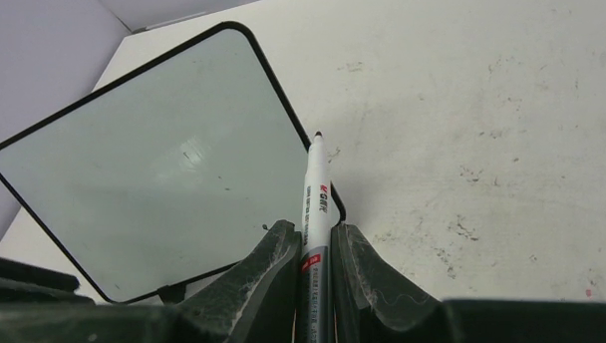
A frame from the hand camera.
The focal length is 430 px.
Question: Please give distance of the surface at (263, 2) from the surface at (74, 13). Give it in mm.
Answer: 393mm

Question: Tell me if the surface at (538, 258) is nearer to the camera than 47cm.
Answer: yes

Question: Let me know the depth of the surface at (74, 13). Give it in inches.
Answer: 34.1in

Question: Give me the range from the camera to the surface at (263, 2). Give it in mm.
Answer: 765mm

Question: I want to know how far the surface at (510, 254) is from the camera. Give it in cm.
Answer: 34.6cm

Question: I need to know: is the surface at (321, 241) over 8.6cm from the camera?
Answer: yes

